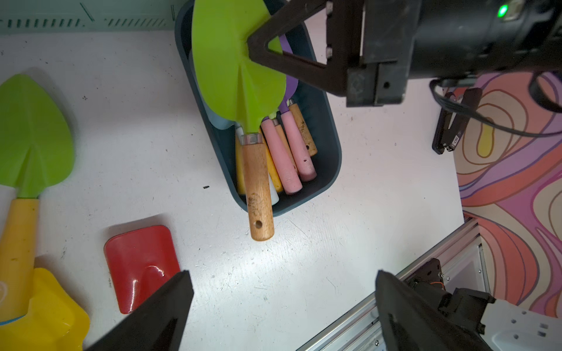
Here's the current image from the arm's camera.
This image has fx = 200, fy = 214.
Aligning with the shovel seen at (231, 70). Lateral correction? Vertical correction? Reply in plain English. About 40 mm left and 85 mm up.
What advance is still needed to bring the fingertips level with the storage box seen at (331, 151)? Reply in plain English. 207 mm from the fingertips.
How far is the storage box seen at (331, 151) laterally from where the fingertips are? Reply in plain English. 72 mm right or so.
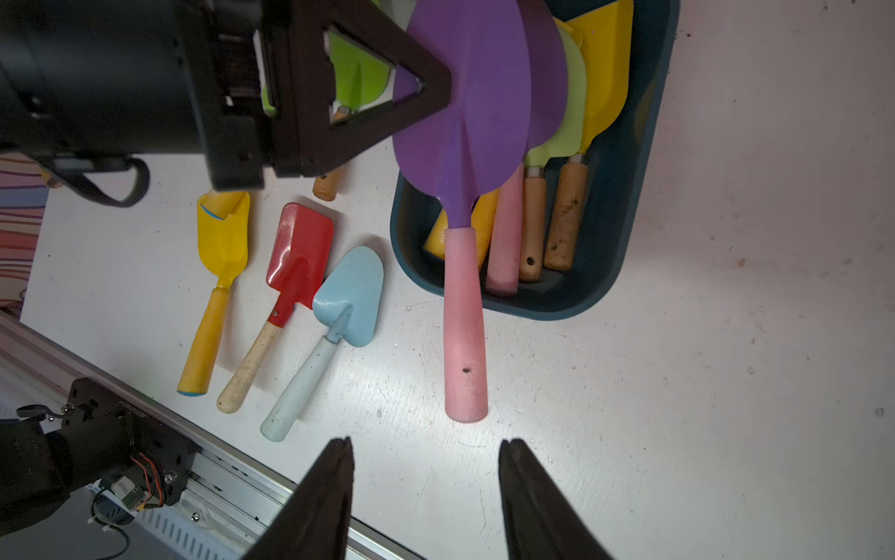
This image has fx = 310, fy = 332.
Aligning with the purple shovel seen at (459, 208). Lateral correction? Vertical correction? Reply in plain English. About 13 mm right and 42 mm up.
What advance is still needed to bring the fingertips level with the purple shovel seen at (459, 208)? Reply in plain English. 113 mm from the fingertips.
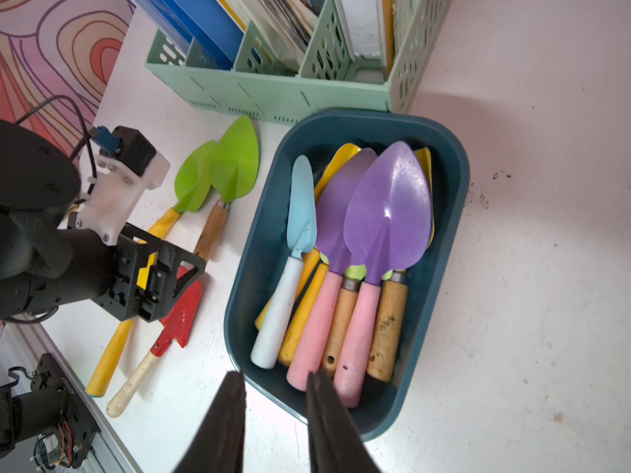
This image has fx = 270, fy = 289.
What advance is still needed to bring the fingertips level with the dark teal storage box seen at (256, 245)? Reply in plain English. 178 mm from the fingertips.
